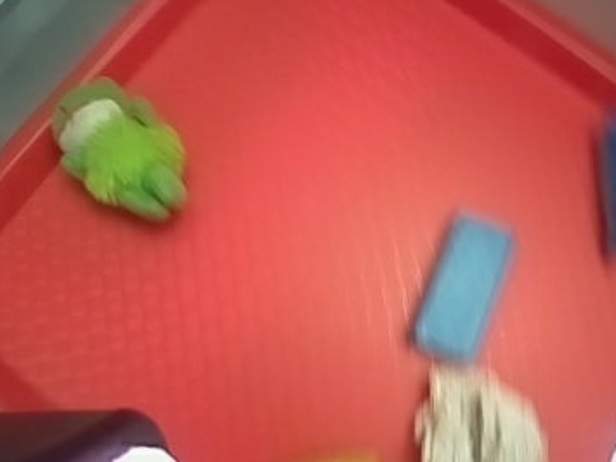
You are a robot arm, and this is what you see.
1. Is it the case that the surface at (x=422, y=330) is closer to the camera than the surface at (x=98, y=66)?
Yes
2. Distance of the surface at (x=377, y=183) from the lens? Measure in cm.
28.3 cm
3. From the camera, how far is the surface at (x=99, y=73)? Measure in cm.
29.5 cm
